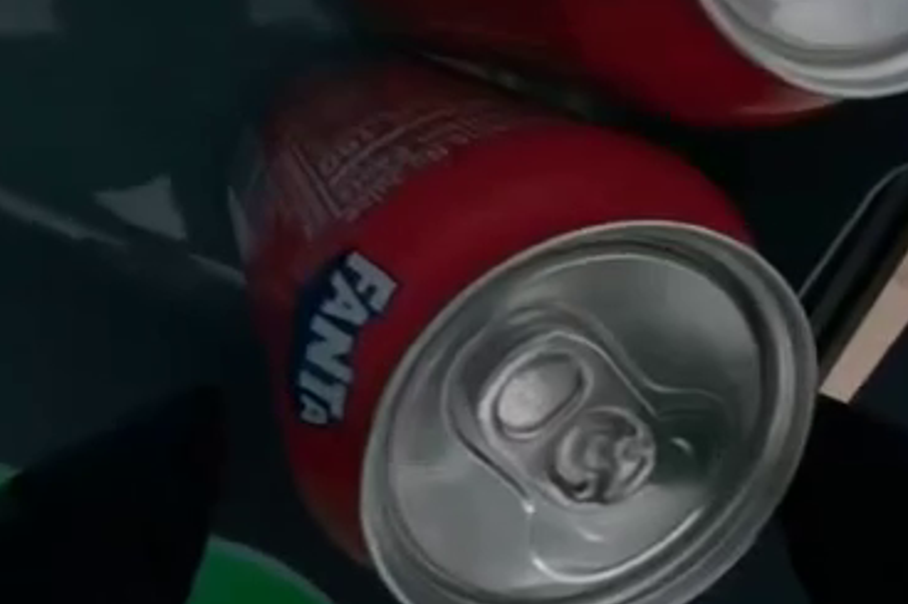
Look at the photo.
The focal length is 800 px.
> you need to point at the can at (540, 335) - up or down in your camera picture?
Up.
